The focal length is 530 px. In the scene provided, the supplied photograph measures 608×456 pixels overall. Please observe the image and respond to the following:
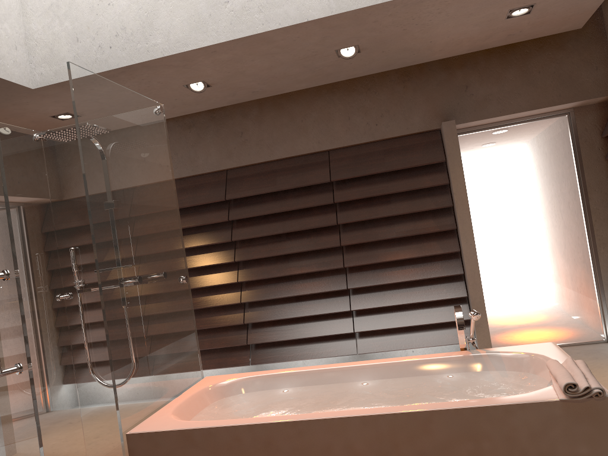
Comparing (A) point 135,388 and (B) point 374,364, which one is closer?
(A) point 135,388

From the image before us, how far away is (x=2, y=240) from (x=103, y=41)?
5.94 feet

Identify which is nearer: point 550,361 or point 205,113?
point 550,361

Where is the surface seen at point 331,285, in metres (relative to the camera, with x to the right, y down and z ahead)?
(0.24, 0.50, 4.61)

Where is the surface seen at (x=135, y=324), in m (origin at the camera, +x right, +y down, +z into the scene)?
(-0.83, 0.47, 2.59)

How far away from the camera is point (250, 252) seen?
4771 millimetres

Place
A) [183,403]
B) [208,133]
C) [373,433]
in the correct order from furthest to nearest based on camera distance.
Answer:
[208,133] → [183,403] → [373,433]

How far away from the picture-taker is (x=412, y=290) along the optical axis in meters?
4.48

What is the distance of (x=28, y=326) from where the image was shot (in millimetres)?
3094

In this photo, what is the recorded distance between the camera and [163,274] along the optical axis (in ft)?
9.65

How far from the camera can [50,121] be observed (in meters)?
4.26

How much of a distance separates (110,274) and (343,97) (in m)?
2.85

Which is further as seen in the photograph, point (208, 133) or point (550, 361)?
point (208, 133)

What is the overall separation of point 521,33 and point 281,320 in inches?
119

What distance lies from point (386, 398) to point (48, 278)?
2212mm

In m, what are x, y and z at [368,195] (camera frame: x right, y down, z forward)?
(0.55, -0.28, 4.51)

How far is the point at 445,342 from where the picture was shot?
438cm

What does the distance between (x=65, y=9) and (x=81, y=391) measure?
2.49 meters

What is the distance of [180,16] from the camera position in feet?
10.7

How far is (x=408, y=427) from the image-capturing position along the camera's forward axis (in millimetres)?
2081

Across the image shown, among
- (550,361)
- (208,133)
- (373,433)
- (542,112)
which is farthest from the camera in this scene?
(208,133)

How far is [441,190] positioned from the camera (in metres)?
4.45

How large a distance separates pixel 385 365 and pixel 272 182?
2291mm
